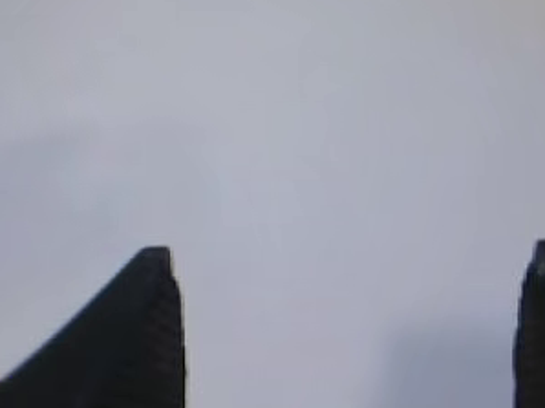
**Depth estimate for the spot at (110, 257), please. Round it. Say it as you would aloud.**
forty-four centimetres

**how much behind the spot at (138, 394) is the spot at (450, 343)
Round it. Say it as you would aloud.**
thirty centimetres

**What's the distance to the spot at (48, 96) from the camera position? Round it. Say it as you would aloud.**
forty-eight centimetres

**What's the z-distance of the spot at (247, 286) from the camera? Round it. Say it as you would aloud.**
forty-two centimetres

